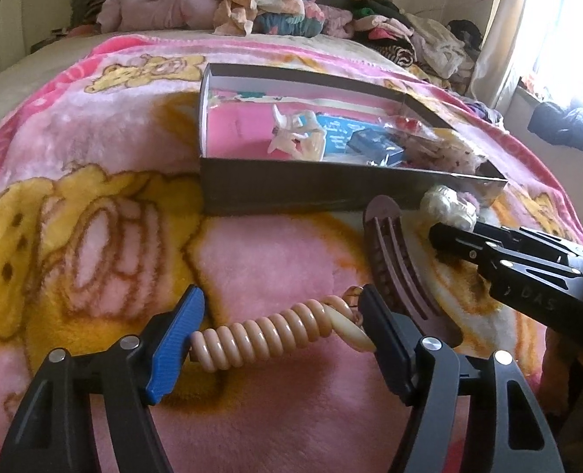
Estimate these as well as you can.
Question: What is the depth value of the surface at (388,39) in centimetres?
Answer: 124.2

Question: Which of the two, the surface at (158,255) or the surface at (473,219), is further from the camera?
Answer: surface at (473,219)

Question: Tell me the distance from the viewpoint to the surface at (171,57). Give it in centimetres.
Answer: 39.5

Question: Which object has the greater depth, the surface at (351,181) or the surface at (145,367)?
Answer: surface at (351,181)

